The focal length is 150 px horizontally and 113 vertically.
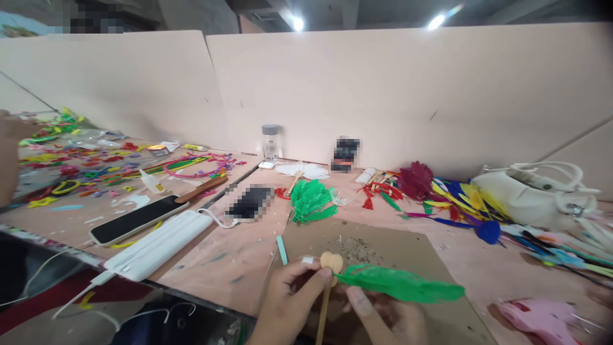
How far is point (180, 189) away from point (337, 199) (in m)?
0.49

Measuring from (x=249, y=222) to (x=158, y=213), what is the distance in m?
0.38

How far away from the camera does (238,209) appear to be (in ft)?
1.32

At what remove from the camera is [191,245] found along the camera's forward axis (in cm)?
30.6

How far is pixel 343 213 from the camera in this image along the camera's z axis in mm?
404

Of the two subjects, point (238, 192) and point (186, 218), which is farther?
point (238, 192)

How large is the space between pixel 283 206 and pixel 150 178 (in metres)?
0.38

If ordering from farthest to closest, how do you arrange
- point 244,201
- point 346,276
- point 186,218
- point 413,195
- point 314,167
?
point 314,167, point 413,195, point 244,201, point 186,218, point 346,276

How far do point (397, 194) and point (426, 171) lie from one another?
0.539ft

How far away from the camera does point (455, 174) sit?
0.55 m

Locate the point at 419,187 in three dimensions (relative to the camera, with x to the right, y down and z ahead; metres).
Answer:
(0.383, 0.057, 0.495)

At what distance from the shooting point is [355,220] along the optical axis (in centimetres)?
38.1

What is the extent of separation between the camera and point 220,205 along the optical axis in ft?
1.35

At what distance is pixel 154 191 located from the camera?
1.449 feet

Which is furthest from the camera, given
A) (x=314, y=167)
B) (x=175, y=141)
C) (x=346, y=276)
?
(x=175, y=141)

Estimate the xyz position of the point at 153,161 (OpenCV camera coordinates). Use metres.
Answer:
(-0.618, -0.072, 0.640)

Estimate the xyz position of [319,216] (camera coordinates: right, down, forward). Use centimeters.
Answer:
(4.6, 14.4, 39.0)

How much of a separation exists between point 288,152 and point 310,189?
28.9 centimetres

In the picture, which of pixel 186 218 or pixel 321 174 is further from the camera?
pixel 321 174

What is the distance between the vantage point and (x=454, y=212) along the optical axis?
43.0 centimetres

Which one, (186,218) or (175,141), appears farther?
(175,141)

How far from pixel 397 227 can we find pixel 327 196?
0.20 meters

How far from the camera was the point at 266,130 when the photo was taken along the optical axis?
54.6 cm
